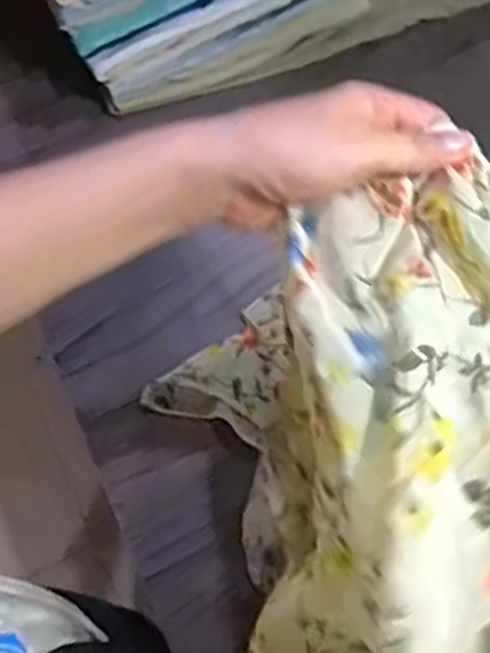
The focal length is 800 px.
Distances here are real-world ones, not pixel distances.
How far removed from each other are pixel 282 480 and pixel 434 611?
28.3 cm

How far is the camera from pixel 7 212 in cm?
35.7

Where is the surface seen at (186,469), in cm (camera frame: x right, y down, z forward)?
(-4.2, 10.5, 60.6)

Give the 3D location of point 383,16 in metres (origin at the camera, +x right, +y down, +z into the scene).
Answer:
(0.126, -0.283, 0.699)

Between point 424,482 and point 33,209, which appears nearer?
point 424,482

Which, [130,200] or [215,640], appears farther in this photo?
[215,640]

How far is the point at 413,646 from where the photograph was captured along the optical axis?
0.975 ft

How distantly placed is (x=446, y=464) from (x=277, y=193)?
147mm

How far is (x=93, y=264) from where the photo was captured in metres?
0.39

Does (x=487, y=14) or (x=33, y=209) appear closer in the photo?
(x=33, y=209)

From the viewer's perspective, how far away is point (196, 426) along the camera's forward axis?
0.61 m

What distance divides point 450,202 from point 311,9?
1.270ft

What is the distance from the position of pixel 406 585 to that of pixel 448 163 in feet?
0.63

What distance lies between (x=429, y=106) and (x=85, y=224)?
0.18 m

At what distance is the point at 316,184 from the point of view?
0.37m

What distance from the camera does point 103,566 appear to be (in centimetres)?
122.9

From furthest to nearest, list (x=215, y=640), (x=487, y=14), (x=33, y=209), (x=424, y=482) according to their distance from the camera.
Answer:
(x=487, y=14), (x=215, y=640), (x=33, y=209), (x=424, y=482)

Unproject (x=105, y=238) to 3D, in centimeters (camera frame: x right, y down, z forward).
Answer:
(-6.5, -4.2, 37.6)

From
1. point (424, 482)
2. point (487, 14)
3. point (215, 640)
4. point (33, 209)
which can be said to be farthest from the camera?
point (487, 14)

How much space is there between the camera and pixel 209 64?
69.8 cm

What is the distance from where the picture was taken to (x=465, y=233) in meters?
0.36

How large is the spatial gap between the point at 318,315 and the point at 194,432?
27.5cm

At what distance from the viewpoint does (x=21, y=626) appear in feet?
1.55
